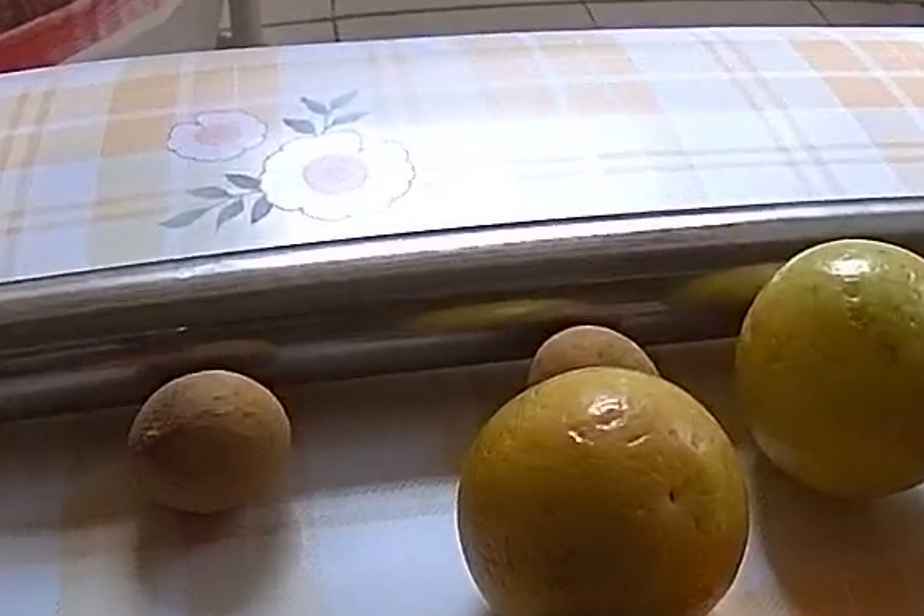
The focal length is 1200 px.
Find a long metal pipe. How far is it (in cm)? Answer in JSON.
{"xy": [471, 296], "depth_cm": 23.0}
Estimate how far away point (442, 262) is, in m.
0.229
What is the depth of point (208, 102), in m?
0.316
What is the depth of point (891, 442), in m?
0.208
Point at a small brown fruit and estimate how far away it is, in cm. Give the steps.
Position in the image: (214, 431)
Endpoints: (130, 442), (289, 442)
Apparent span = 289 - 130 = 159 px
Actual span ≈ 2.9 cm
Distance from the camera = focal length · actual span / apparent span = 1200 · 2.9 / 159 = 21.9 cm
